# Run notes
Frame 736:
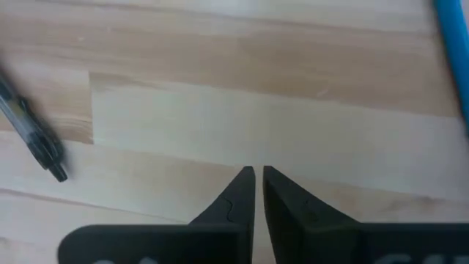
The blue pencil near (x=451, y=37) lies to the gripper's right.
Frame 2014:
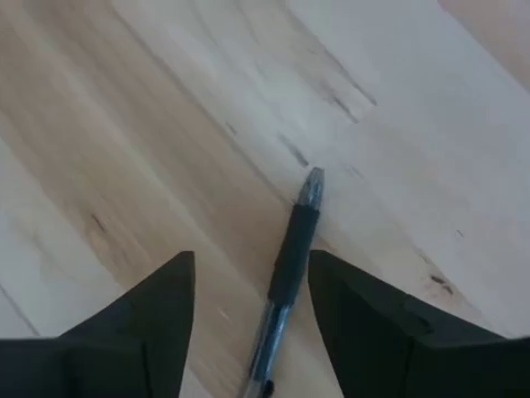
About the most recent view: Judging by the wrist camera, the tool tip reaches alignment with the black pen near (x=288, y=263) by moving down.
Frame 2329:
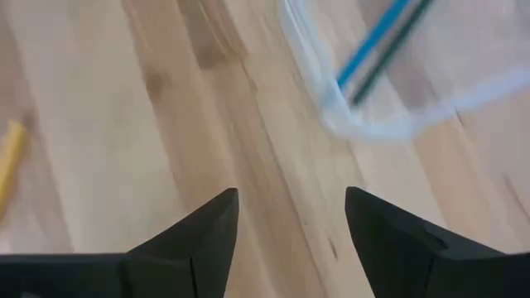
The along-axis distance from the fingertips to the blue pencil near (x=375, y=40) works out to 5 inches.
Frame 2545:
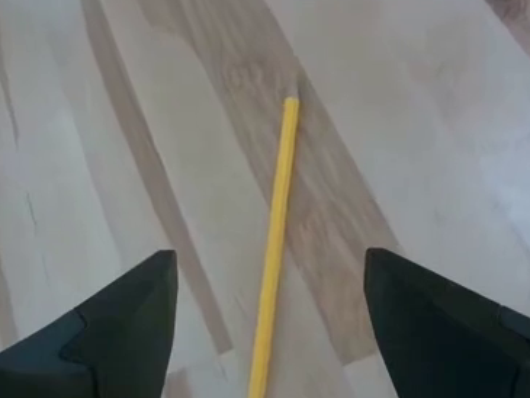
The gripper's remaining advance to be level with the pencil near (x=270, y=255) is 4 inches.
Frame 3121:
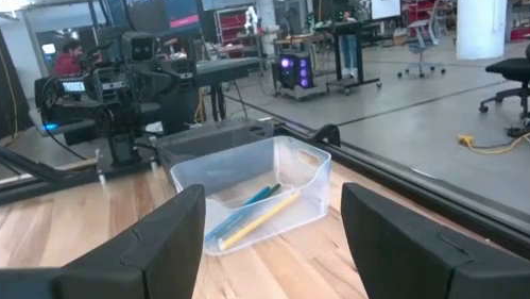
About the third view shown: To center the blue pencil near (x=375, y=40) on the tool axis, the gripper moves 3 inches right and 2 inches up.
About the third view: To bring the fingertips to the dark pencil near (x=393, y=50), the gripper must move 3 inches right, 2 inches up and 5 inches forward.
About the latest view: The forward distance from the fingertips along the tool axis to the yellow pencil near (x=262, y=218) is 10 inches.
